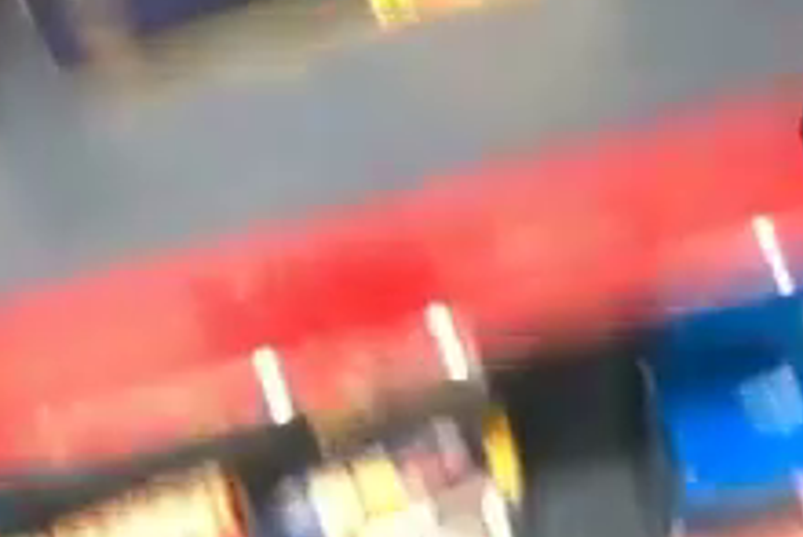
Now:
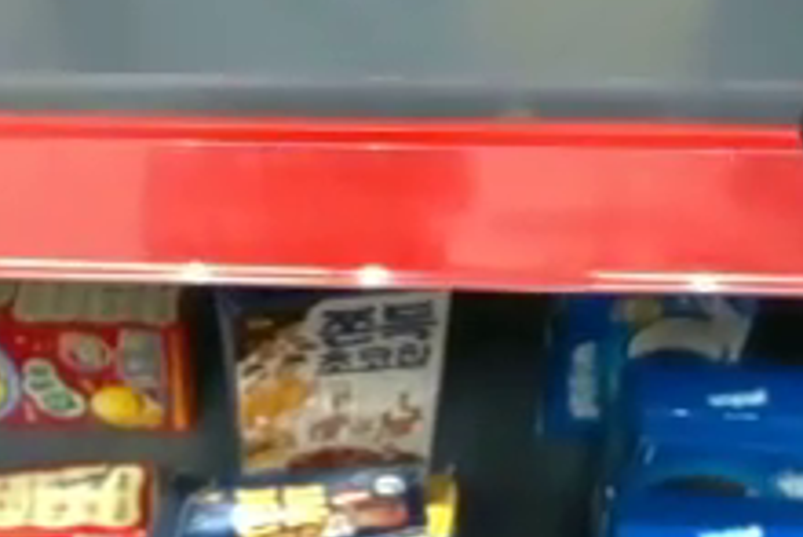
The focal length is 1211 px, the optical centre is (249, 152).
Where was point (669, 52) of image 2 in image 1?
[585, 72]
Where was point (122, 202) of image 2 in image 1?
[128, 358]
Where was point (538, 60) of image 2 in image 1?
[466, 117]
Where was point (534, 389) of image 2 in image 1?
hidden
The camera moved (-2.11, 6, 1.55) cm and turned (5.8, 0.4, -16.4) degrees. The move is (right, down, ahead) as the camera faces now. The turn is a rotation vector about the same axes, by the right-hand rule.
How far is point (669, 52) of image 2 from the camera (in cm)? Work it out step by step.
Match in image 1: (585, 72)
Lens distortion: small
Corrected for the turn = (585, 72) rotated by (-5.8, -0.4, 16.4) degrees = (568, 290)
Parallax in y = 290 - 52 = 238 px
Pixels from centre = 290 - 152 = 138 px
Depth = (focal length * move down - pixels from centre * move ahead) / parallax = (1211 * 6 - 138 * 1.55) / 238 = (7266 - 213.9) / 238 = 7052.1 / 238 = 29.6 cm
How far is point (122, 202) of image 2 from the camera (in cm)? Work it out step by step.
Match in image 1: (128, 358)
Lens distortion: small
Corrected for the turn = (128, 358) rotated by (-5.8, -0.4, 16.4) degrees = (45, 440)
Parallax in y = 440 - 202 = 238 px
Pixels from centre = 440 - 152 = 288 px
Depth = (focal length * move down - pixels from centre * move ahead) / parallax = (1211 * 6 - 288 * 1.55) / 238 = (7266 - 446.4) / 238 = 6819.6 / 238 = 28.7 cm
